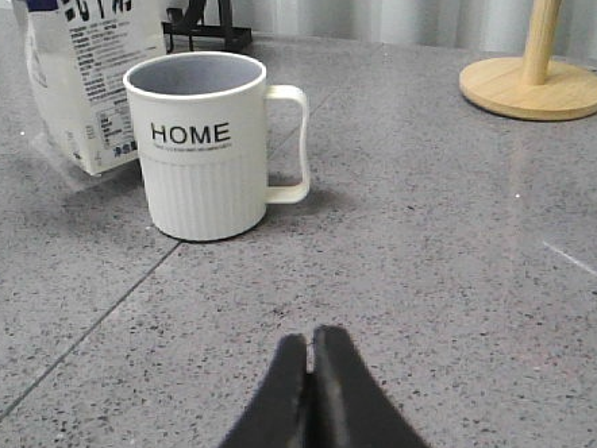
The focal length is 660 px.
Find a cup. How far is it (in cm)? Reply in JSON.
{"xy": [196, 103], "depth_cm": 35.5}
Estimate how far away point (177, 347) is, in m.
0.326
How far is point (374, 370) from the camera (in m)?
0.310
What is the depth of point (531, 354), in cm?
31.7
